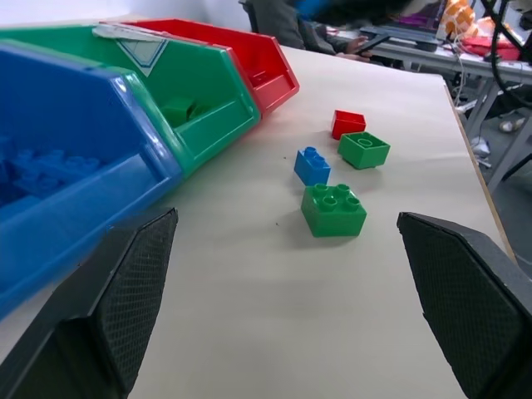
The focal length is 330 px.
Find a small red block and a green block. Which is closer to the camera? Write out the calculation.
Small red block: at (346, 122), depth ≈ 33.5 cm
Green block: at (335, 214), depth ≈ 20.4 cm
Comparison: 20.4 < 33.5
Closer to the camera: green block
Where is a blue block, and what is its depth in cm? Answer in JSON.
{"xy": [311, 168], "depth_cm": 25.3}
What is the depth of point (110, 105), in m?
0.183
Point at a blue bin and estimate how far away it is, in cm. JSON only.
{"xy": [86, 161], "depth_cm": 20.1}
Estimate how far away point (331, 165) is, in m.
0.296
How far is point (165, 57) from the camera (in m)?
0.298
